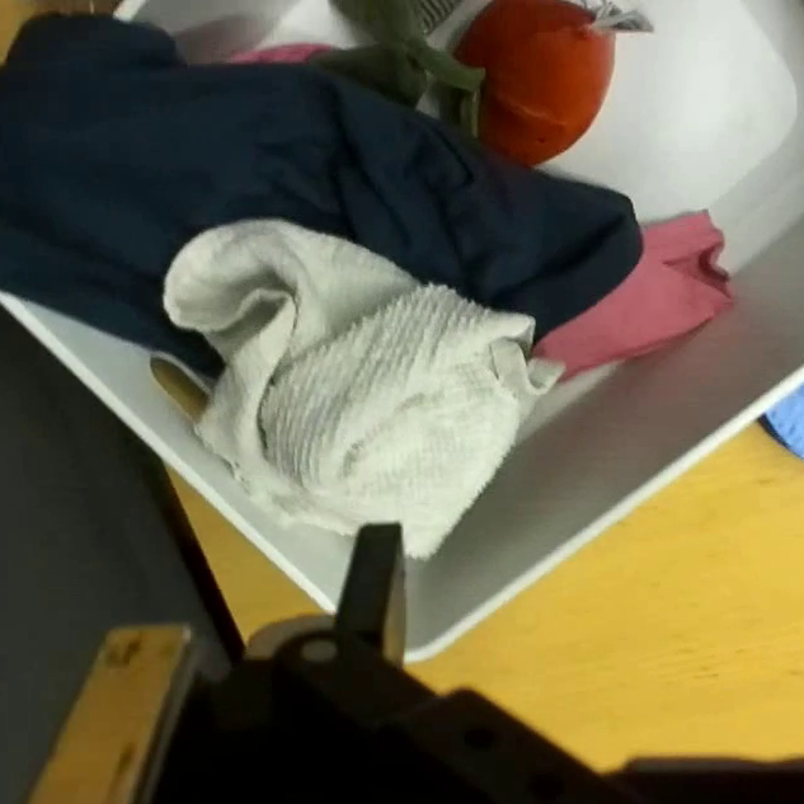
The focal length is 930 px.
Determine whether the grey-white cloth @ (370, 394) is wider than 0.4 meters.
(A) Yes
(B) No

(B)

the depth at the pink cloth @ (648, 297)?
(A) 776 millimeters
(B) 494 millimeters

(B)

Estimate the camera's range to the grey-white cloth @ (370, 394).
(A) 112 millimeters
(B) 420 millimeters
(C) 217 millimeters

(B)

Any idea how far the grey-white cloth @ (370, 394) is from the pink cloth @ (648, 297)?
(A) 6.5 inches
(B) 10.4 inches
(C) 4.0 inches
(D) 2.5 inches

(A)

